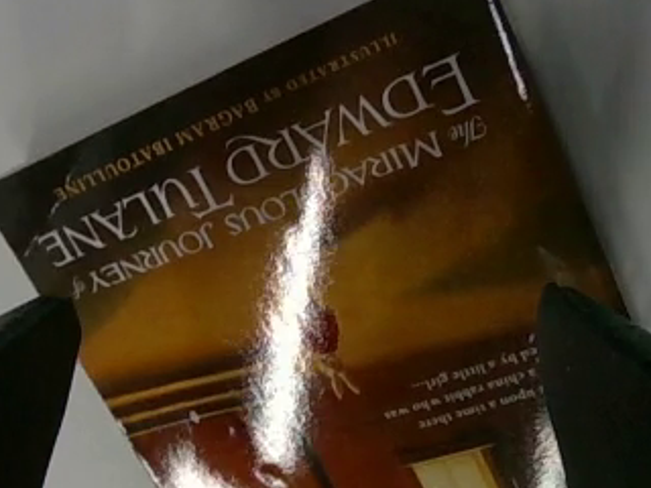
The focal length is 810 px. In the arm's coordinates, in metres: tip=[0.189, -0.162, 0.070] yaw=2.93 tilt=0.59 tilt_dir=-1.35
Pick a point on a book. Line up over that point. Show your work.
Book: pixel (304, 251)
Where the gripper would land: (355, 237)
Gap right in the picture ≈ -0.013 m
Gap up in the picture ≈ -0.004 m
Picture right, in the arm's axes = (cos(yaw), sin(yaw)) = (cos(2.93), sin(2.93)) = (-0.978, 0.210)
Picture up, in the arm's axes = (-sin(yaw), cos(yaw)) = (-0.210, -0.978)
Move = gap right * picture right + gap up * picture up = -0.013 * (-0.978, 0.210) + (-0.004) * (-0.210, -0.978) = (0.014, 0.001) m
New position = tip + move = (0.189, -0.162) + (0.014, 0.001) = (0.203, -0.161) m
Length of the move = sqrt(0.014^2 + 0.001^2) = 0.014 m
Lined up to begin with (within 0.02 m)? 0.014 < 0.02, so yes
